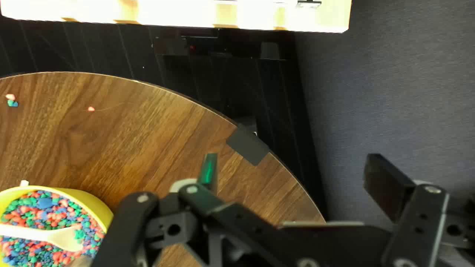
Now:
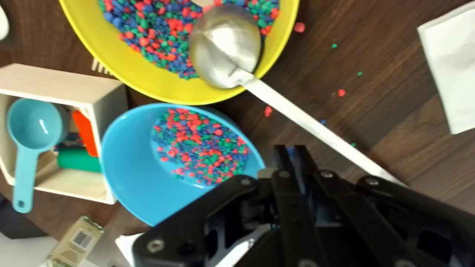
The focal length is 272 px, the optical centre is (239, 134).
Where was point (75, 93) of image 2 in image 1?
out of view
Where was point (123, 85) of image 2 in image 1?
out of view
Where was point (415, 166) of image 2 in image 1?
out of view
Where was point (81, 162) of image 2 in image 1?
out of view
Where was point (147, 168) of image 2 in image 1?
out of view
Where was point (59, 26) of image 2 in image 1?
out of view
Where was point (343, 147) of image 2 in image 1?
out of view
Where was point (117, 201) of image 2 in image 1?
out of view
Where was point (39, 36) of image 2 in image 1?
out of view
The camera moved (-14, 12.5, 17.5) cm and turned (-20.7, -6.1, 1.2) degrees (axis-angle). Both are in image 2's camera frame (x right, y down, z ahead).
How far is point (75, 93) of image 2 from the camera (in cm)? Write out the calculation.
In image 1: out of view, so can't triangulate
Depth ~ 26.9 cm
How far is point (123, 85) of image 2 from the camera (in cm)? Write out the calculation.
In image 1: out of view, so can't triangulate
Depth ~ 30.6 cm
